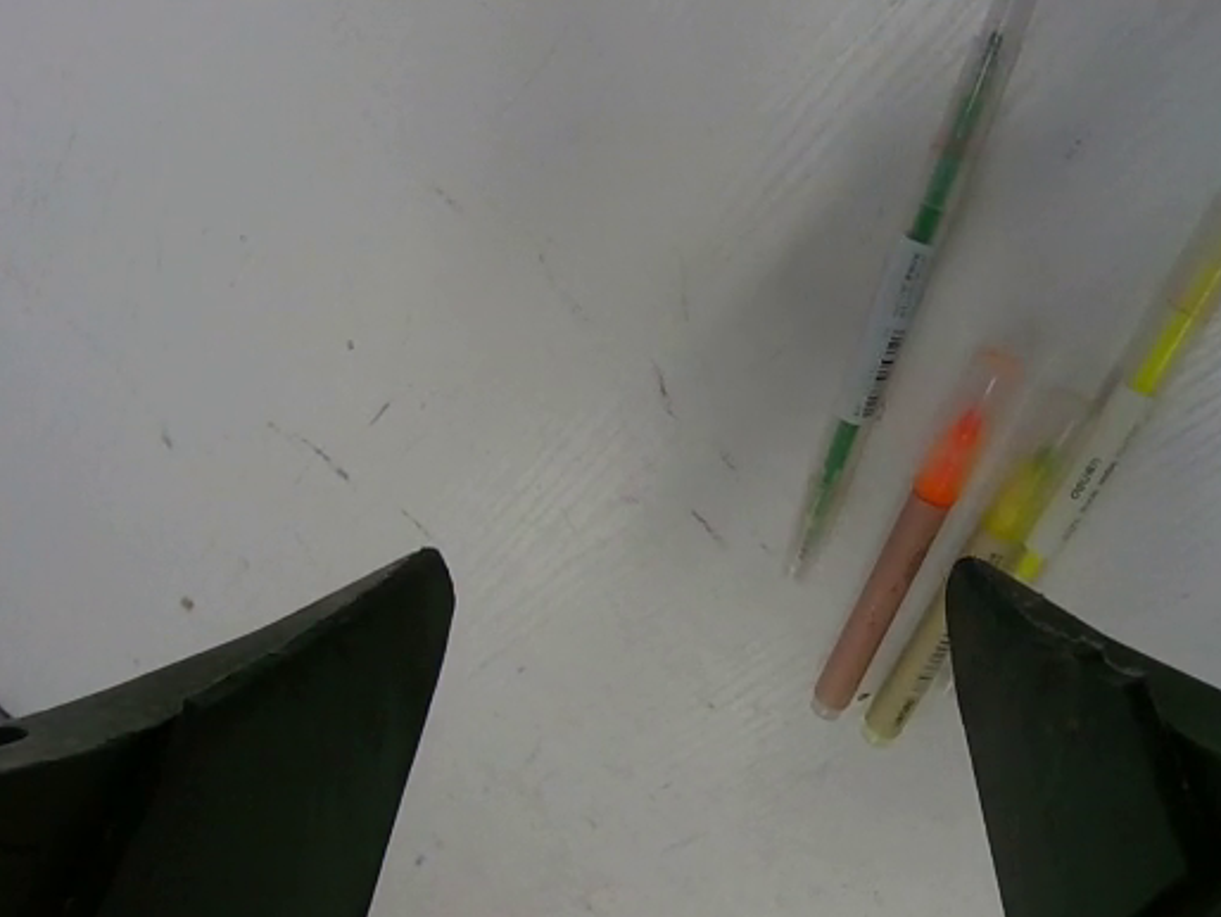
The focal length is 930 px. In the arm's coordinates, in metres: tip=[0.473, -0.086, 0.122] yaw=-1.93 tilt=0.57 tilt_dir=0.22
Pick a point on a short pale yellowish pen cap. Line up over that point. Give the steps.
Short pale yellowish pen cap: pixel (1205, 267)
Going straight down, the gripper lands at: (845, 386)
Gap right in the image ≈ 0.078 m
Gap up in the image ≈ 0.037 m
Image right, in the arm's axes = (cos(yaw), sin(yaw)) = (cos(-1.93), sin(-1.93)) = (-0.352, -0.936)
Image up, in the arm's axes = (-sin(yaw), cos(yaw)) = (0.936, -0.352)
Move = gap right × image right + gap up × image up = 0.078 × (-0.352, -0.936) + 0.037 × (0.936, -0.352) = (0.007, -0.086) m
New position = tip + move = (0.473, -0.086) + (0.007, -0.086) = (0.480, -0.172) m
Length of the move = √(0.007² + (-0.086)²) = 0.086 m
Lined up already (within 0.02 m)? 0.086 ≥ 0.02, so no
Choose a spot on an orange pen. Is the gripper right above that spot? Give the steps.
Orange pen: pixel (989, 381)
Going straight down, the gripper lands at: (845, 386)
Gap right in the image ≈ 0.036 m
Gap up in the image ≈ 0.005 m
Image right, in the arm's axes = (cos(yaw), sin(yaw)) = (cos(-1.93), sin(-1.93)) = (-0.352, -0.936)
Image up, in the arm's axes = (-sin(yaw), cos(yaw)) = (0.936, -0.352)
Move = gap right × image right + gap up × image up = 0.036 × (-0.352, -0.936) + 0.005 × (0.936, -0.352) = (-0.008, -0.035) m
New position = tip + move = (0.473, -0.086) + (-0.008, -0.035) = (0.465, -0.121) m
Length of the move = √((-0.008)² + (-0.035)²) = 0.036 m
Lined up (within 0.02 m)? 0.036 ≥ 0.02, so no
